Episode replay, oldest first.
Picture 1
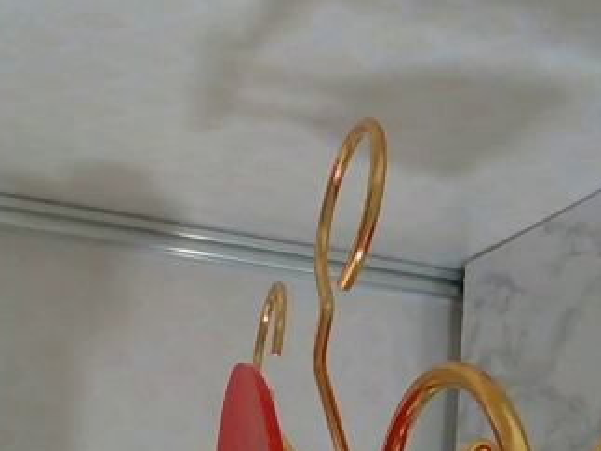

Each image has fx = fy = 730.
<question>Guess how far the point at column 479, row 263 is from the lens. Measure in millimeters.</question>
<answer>Roughly 826 mm</answer>
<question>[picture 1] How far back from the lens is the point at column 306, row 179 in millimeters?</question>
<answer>Roughly 654 mm</answer>
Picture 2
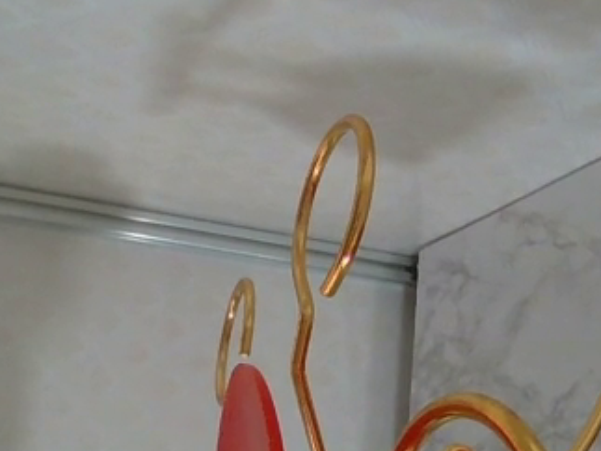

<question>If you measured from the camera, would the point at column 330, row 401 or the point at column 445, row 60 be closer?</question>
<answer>The point at column 445, row 60</answer>
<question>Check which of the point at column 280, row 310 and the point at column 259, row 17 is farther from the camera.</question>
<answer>The point at column 280, row 310</answer>
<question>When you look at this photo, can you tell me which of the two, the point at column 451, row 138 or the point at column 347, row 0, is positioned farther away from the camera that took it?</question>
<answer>The point at column 451, row 138</answer>
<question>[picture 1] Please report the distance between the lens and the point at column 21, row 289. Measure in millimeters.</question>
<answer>Roughly 806 mm</answer>
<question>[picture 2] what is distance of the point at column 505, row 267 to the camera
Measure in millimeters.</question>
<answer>Roughly 676 mm</answer>
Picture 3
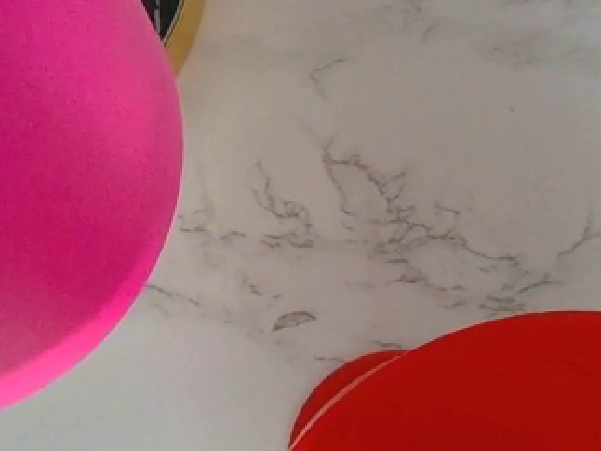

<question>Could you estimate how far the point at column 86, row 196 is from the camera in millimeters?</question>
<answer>Roughly 86 mm</answer>
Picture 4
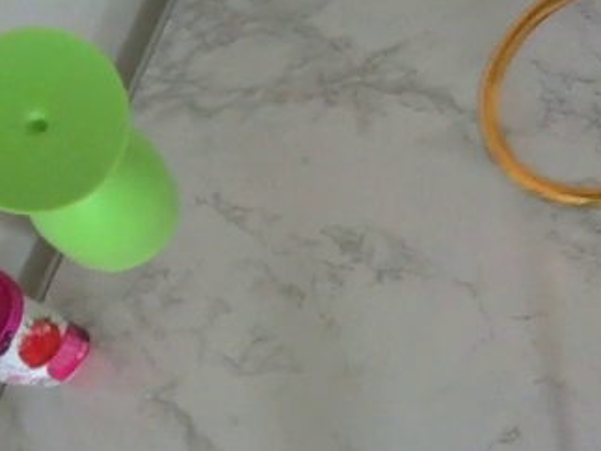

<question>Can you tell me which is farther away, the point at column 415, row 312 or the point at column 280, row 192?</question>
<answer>The point at column 280, row 192</answer>
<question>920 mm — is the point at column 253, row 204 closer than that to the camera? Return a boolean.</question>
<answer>True</answer>
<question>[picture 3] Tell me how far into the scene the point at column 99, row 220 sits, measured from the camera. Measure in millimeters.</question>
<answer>Roughly 91 mm</answer>
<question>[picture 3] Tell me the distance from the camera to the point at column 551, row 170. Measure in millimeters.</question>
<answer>Roughly 256 mm</answer>
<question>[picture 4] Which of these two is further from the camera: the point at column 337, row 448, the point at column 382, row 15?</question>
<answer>The point at column 382, row 15</answer>
